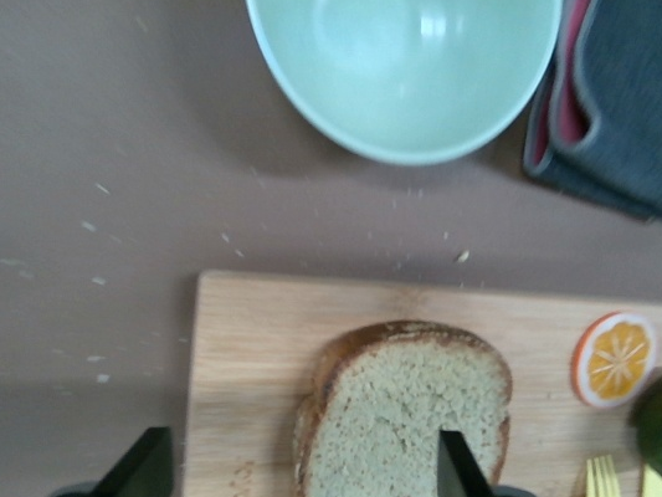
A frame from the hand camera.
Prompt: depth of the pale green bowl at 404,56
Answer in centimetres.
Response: 21.3 cm

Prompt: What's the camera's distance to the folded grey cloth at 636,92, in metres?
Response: 0.245 m

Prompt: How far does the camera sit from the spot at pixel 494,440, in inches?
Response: 9.4 in

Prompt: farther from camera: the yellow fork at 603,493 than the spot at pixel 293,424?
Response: Yes

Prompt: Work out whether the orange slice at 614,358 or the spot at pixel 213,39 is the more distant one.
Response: The orange slice at 614,358

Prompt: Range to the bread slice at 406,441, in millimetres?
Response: 228 mm

